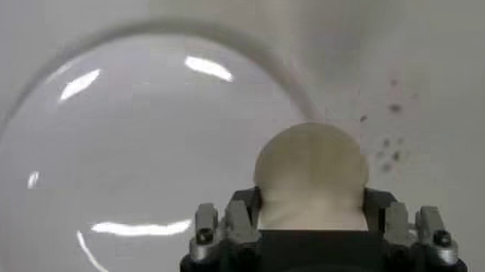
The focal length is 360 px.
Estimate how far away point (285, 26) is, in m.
0.41
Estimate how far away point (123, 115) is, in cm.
37.1
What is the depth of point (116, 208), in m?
0.37
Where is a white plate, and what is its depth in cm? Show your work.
Location: (138, 131)
Opposite edges: (20, 104), (190, 218)
Size in pixels = sqrt((190 - 20)**2 + (218 - 104)**2) = 205 px
Real size ~ 19.8 cm
Depth = focal length * real size / size in pixels = 360 * 19.8 / 205 = 34.8 cm
